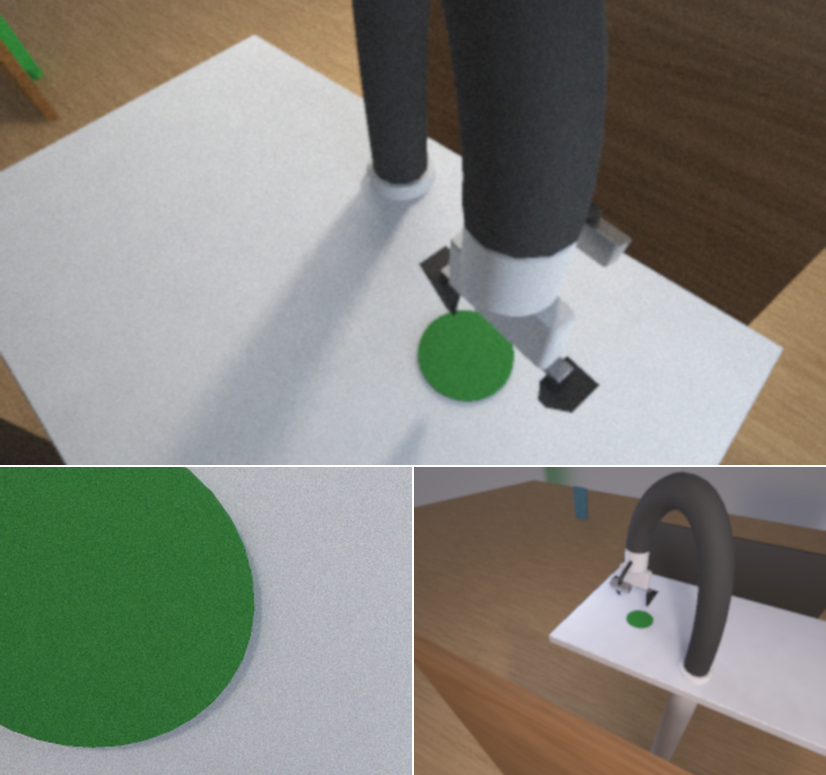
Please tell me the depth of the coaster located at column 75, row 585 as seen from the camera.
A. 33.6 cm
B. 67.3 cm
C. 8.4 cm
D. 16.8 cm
D
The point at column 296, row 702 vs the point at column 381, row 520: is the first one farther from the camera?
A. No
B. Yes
B
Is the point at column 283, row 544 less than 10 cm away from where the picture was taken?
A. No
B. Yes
A
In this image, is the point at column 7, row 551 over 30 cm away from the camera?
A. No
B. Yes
A
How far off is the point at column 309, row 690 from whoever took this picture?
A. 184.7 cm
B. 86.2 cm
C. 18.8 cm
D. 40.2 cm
C
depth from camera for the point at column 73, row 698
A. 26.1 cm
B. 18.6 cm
B
